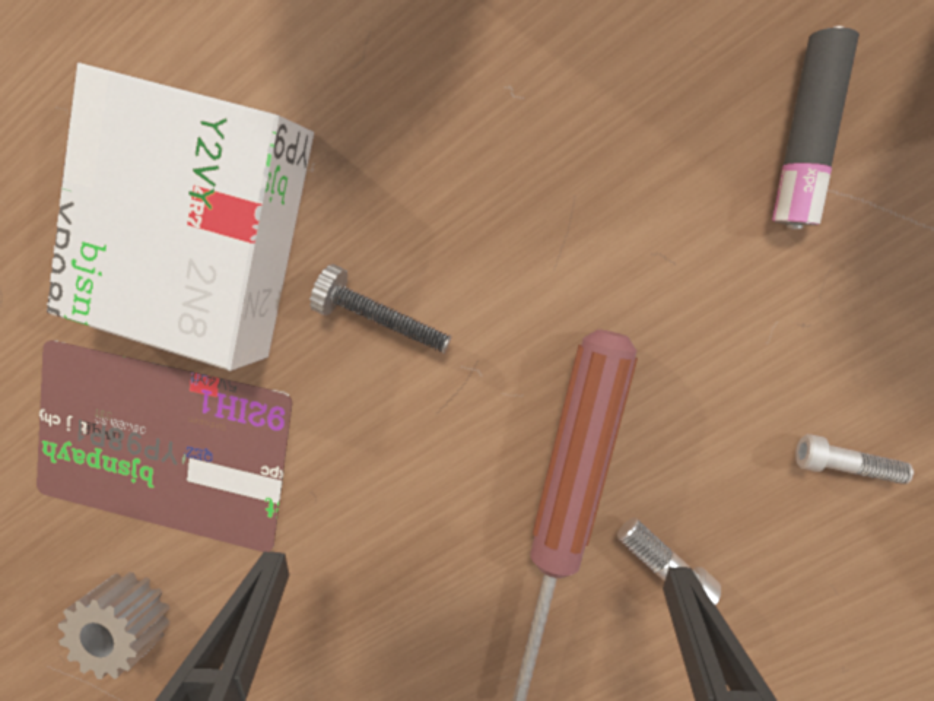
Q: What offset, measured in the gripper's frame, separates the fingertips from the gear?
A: Move 4 inches left, 2 inches down and 1 inch forward.
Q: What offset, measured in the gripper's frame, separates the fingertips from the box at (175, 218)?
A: Move 3 inches left, 2 inches up and 2 inches forward.
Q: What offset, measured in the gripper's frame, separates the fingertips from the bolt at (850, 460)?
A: Move 4 inches right, 0 inches up and 1 inch forward.
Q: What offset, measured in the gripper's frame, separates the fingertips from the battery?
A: Move 3 inches right, 3 inches up and 2 inches forward.
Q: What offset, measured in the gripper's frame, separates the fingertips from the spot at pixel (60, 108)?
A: Move 5 inches left, 3 inches up and 4 inches forward.
